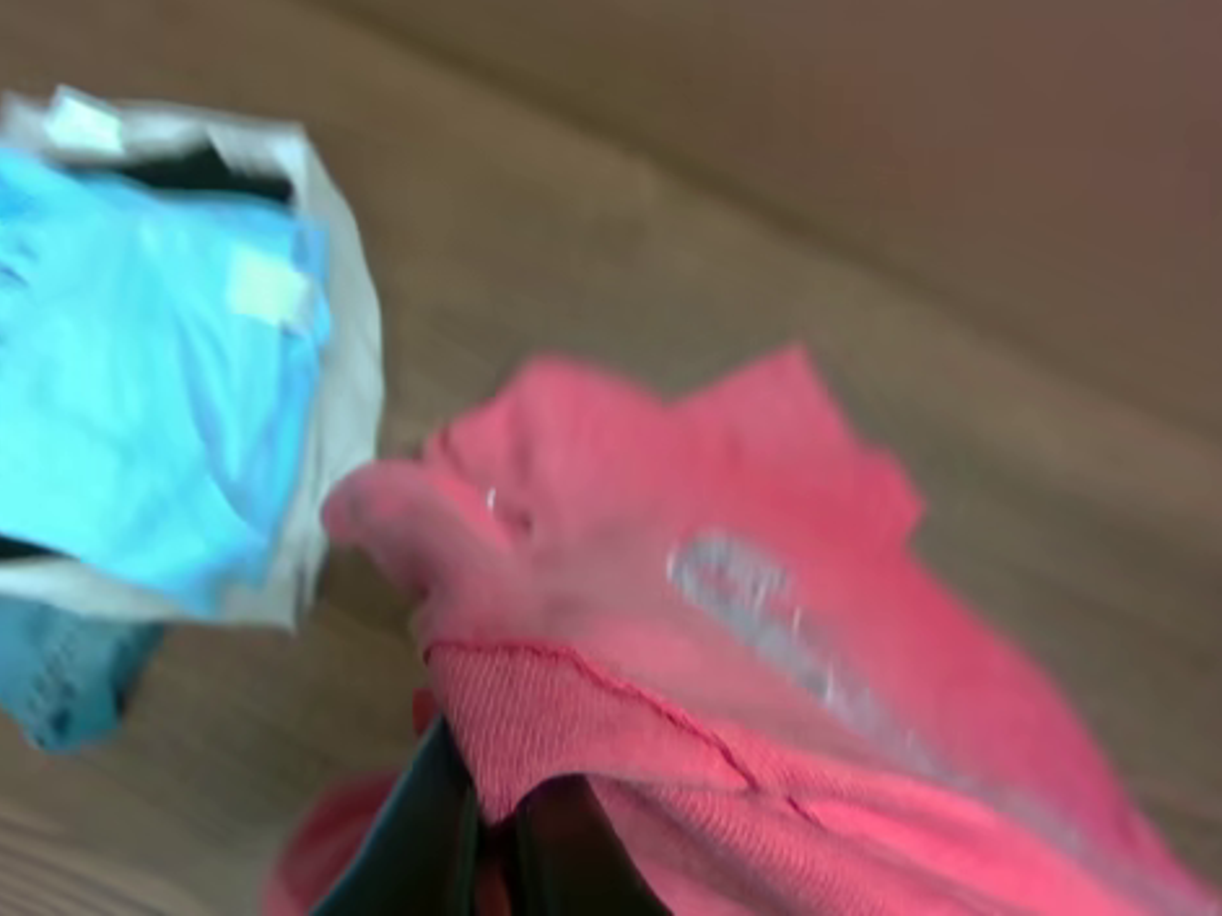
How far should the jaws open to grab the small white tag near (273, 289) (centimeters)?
Looks like 4 centimeters.
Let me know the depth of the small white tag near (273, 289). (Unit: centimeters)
It's 38 centimeters away.
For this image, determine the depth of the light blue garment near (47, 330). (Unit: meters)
0.35 meters or so.
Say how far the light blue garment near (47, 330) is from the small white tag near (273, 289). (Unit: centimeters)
My estimate is 10 centimeters.
